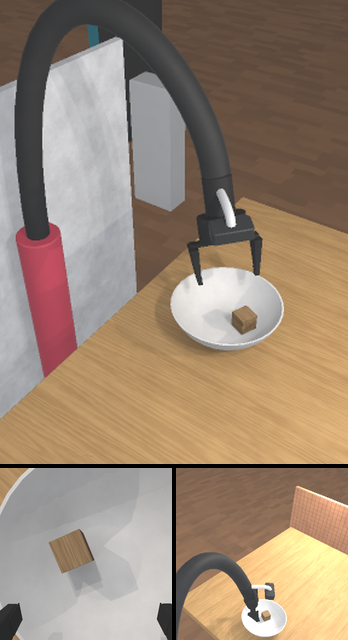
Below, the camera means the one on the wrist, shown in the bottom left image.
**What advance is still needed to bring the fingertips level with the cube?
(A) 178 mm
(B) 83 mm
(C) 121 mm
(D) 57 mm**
D

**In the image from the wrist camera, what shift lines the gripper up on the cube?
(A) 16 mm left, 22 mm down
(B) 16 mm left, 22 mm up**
B

